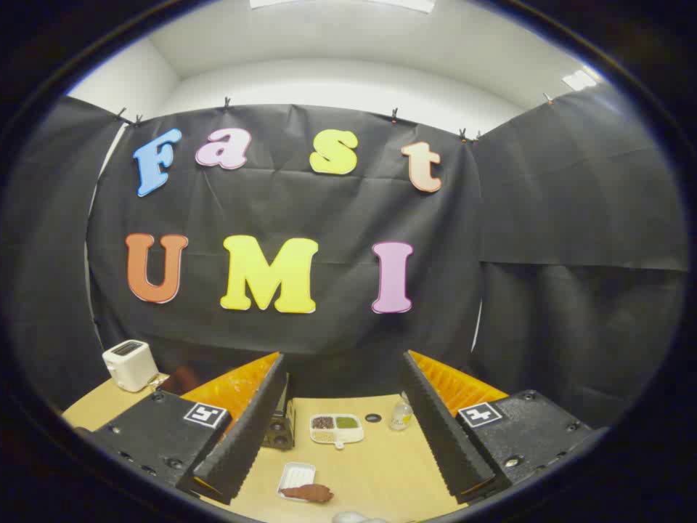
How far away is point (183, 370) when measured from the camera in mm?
664

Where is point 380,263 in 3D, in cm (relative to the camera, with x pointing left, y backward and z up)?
(-12.0, -86.5, -0.7)

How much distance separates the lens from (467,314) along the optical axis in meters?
0.890

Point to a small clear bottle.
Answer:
(401, 415)

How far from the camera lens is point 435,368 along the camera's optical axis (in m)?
0.115

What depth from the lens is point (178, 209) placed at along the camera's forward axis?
0.741 meters

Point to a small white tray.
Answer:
(294, 475)

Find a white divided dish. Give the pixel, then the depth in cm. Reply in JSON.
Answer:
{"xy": [336, 428], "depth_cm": 52.3}

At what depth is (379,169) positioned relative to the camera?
2.963 ft

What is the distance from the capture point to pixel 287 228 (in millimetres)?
845

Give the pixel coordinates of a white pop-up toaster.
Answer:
(130, 365)

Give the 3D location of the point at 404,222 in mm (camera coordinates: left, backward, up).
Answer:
(-219, -894, 176)

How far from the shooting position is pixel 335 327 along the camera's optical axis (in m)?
0.826

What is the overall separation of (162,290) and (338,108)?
118.8 centimetres

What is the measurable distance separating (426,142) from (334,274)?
811 millimetres

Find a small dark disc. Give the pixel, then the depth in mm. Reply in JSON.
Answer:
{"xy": [372, 418], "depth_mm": 597}

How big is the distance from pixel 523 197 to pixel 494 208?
16.4 cm

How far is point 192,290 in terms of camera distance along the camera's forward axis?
74.0 centimetres

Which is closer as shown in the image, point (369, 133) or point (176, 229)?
point (176, 229)

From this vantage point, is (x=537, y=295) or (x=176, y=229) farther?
(x=176, y=229)

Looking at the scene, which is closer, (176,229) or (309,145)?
(176,229)

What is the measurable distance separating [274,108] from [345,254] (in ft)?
2.831

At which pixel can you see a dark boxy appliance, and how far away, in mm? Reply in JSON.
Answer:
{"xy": [279, 430], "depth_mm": 359}
